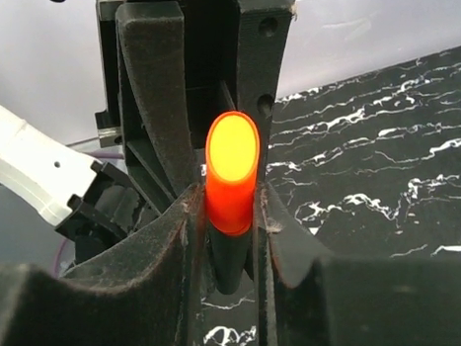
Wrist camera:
side shift to align with the orange cap (mm): 3 to the right
